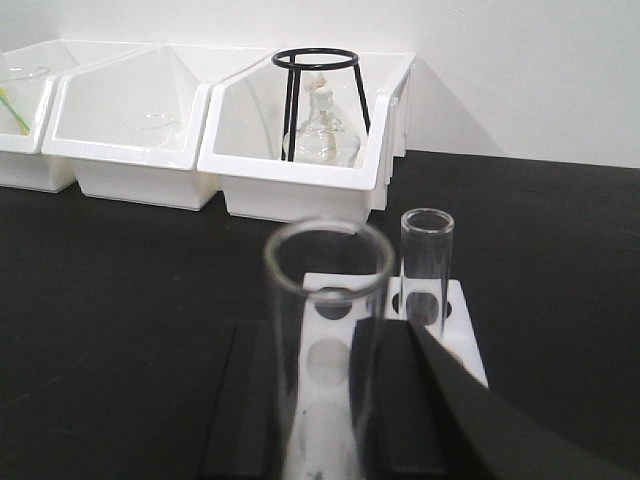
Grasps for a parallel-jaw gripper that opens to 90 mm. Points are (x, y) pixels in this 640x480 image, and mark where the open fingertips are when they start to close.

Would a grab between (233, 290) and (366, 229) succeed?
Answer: No

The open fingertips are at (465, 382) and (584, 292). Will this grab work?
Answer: No

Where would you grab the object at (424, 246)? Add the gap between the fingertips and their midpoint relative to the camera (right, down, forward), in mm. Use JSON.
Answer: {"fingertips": [[363, 286], [484, 303]], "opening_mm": 40, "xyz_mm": [35, 24, 168]}

